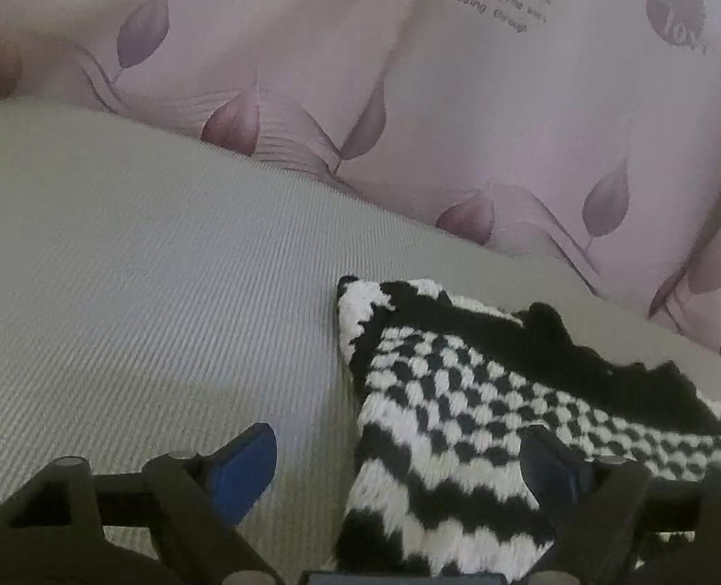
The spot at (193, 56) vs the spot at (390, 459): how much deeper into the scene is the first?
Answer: ~10.4 inches
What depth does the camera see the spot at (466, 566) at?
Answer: ~6.8 inches
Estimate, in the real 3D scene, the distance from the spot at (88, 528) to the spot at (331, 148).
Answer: ~18.1 inches
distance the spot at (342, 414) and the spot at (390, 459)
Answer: ~2.2 inches
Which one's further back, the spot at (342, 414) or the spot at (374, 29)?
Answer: the spot at (374, 29)
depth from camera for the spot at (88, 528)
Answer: ~2.7 inches
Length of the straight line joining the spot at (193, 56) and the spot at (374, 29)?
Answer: ~7.1 inches
